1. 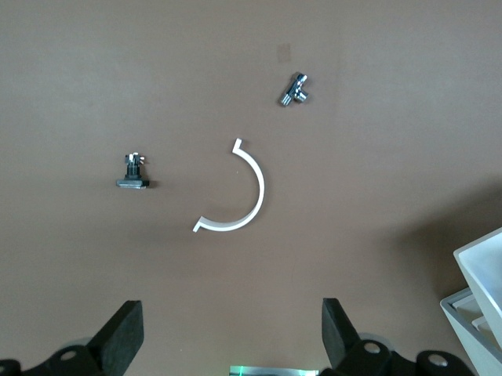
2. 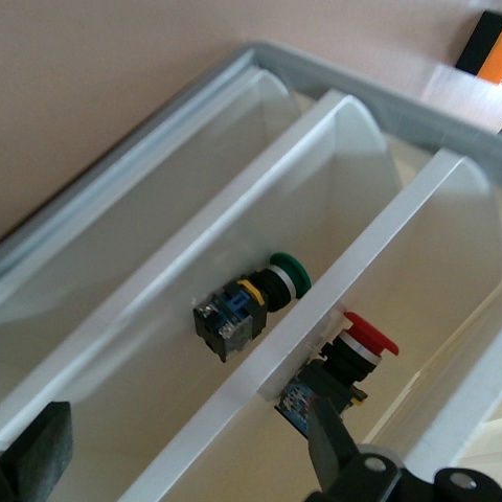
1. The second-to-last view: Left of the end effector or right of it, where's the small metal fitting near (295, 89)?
Right.
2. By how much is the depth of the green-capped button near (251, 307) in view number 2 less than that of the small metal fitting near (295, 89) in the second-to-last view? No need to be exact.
27 cm.
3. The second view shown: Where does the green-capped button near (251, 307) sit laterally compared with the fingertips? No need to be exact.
Right by 3 cm.
